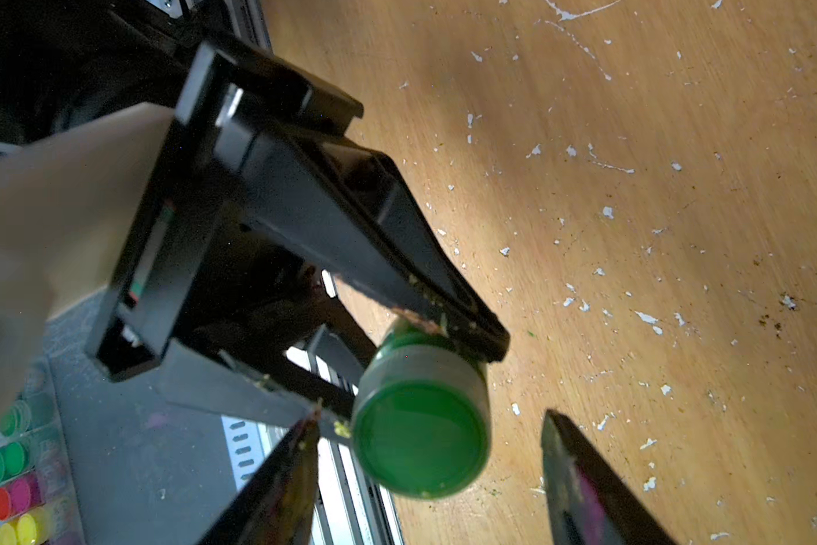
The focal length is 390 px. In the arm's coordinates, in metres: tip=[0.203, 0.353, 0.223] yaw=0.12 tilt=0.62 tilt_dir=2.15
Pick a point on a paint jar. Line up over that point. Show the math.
Paint jar: pixel (423, 410)
Going straight down, the gripper lands at: (422, 439)
Gap right in the picture ≈ 0.002 m
Gap up in the picture ≈ 0.010 m
Picture right, in the arm's axes = (cos(yaw), sin(yaw)) = (cos(0.12), sin(0.12)) = (0.993, 0.120)
Picture up, in the arm's axes = (-sin(yaw), cos(yaw)) = (-0.120, 0.993)
Move = gap right · picture right + gap up · picture up = 0.002 · (0.993, 0.120) + 0.010 · (-0.120, 0.993) = (0.001, 0.010) m
Target = tip + move = (0.203, 0.353) + (0.001, 0.010) = (0.204, 0.363) m
Distance to move = √(0.001² + 0.010²) = 0.010 m
Already lined up (within 0.02 m)? 0.010 < 0.02, so yes
